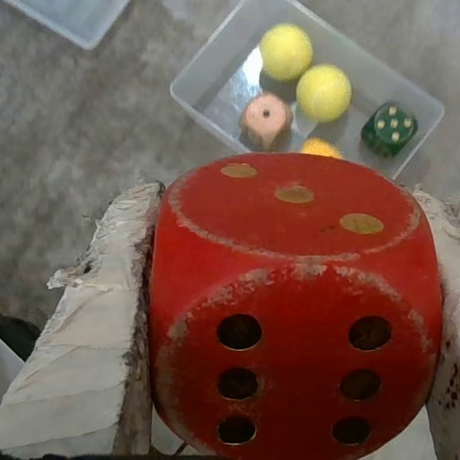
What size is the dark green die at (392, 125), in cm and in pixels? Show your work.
True span ≈ 5.8 cm
Opposite edges: (372, 150), (405, 110)
Span in pixels = √((405 - 372)² + (150 - 110)²) = 52 px
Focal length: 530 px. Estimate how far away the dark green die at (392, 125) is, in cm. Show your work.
Distance from the camera = focal length × true span / span in pixels = 530 × 5.8 / 52 = 59.1 cm
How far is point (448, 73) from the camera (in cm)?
67.0
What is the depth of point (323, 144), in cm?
61.3
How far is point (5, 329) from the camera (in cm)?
40.9
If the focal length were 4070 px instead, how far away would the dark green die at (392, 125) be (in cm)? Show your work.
Distance from the camera = focal length × true span / span in pixels = 4070 × 5.8 / 52 = 454.0 cm
